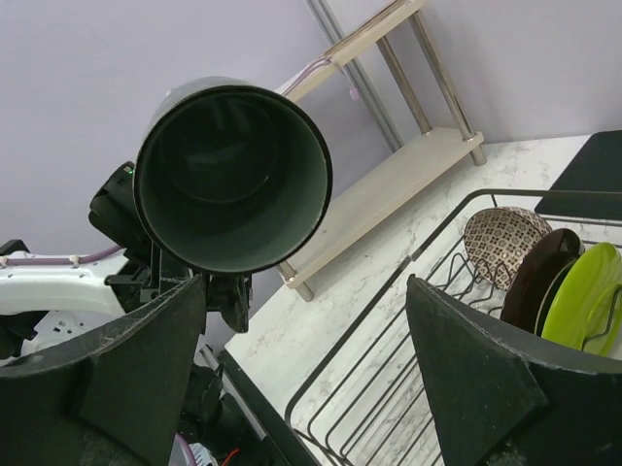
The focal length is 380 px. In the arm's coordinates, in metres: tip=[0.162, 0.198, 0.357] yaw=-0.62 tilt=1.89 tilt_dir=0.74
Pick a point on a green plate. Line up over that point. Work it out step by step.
Green plate: pixel (577, 317)
Spot straight below the gripper: below the picture
Error right in the picture: about 0.122 m
Error up in the picture: about 0.120 m
Picture right, in the arm's axes = (cos(yaw), sin(yaw)) = (cos(-0.62), sin(-0.62)) = (0.814, -0.581)
Picture up, in the arm's axes = (-sin(yaw), cos(yaw)) = (0.581, 0.814)
Move = error right * picture right + error up * picture up = 0.122 * (0.814, -0.581) + 0.120 * (0.581, 0.814) = (0.169, 0.027) m
New position = tip + move = (0.162, 0.198) + (0.169, 0.027) = (0.331, 0.225) m
Length of the move = sqrt(0.169^2 + 0.027^2) = 0.171 m
Already lined up (within 0.02 m)? 0.171 >= 0.02, so no
